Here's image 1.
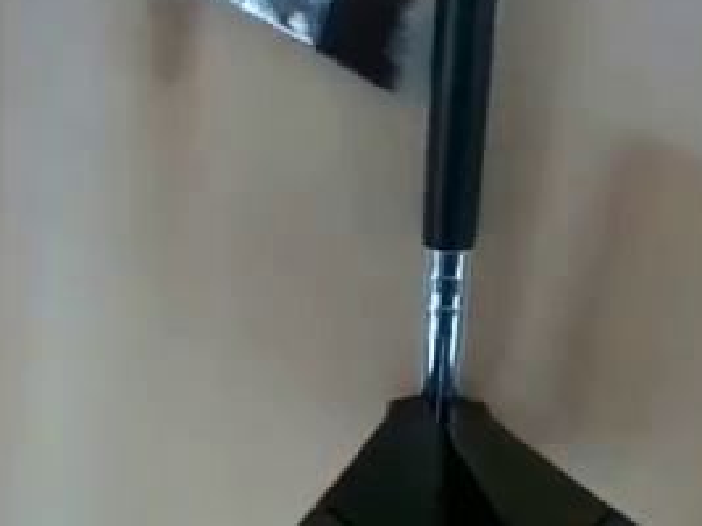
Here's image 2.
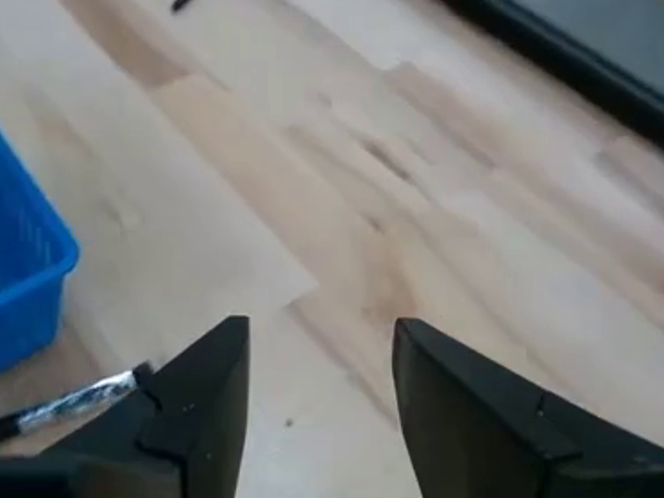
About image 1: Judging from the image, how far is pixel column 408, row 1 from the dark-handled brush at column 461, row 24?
0.7 cm.
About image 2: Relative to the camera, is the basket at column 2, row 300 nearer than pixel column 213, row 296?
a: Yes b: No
a
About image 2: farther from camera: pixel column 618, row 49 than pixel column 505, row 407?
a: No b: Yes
b
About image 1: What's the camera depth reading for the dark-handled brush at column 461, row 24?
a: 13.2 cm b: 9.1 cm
b
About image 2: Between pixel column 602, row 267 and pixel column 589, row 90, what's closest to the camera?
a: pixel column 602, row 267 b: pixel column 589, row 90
a
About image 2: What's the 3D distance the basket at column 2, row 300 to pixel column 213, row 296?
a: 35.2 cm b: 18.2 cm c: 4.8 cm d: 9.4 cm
d
